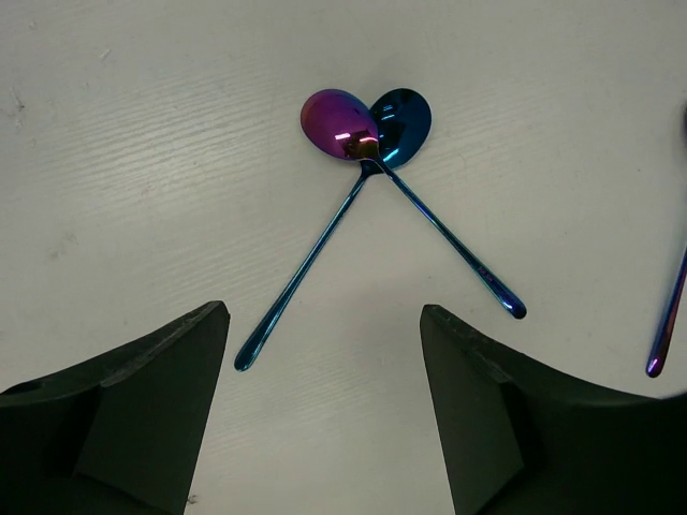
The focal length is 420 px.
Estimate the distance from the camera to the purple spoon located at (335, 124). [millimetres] Around 253 mm.
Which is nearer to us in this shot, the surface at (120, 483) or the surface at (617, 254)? The surface at (120, 483).
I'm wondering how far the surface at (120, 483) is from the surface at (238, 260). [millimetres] Around 198 mm.
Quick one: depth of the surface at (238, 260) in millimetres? Around 271 mm.
